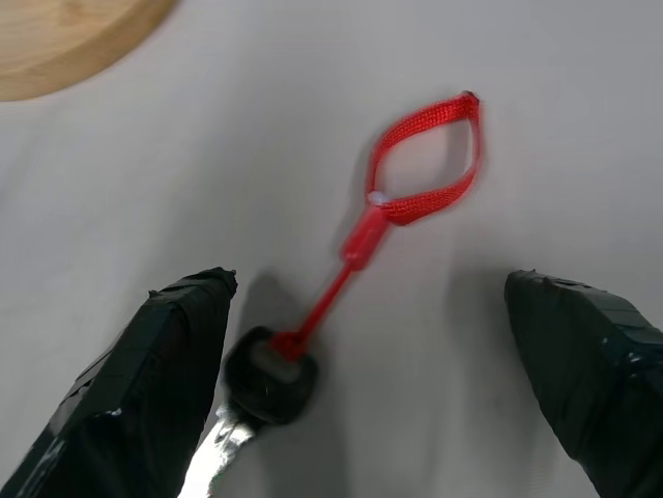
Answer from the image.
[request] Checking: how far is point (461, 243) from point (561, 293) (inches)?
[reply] 1.4
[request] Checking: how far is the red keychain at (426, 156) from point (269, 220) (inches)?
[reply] 2.0
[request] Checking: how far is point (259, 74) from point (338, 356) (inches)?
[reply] 4.3
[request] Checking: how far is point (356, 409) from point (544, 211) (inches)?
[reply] 2.9
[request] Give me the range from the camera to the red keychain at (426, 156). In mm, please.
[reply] 123
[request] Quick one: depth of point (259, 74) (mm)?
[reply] 154
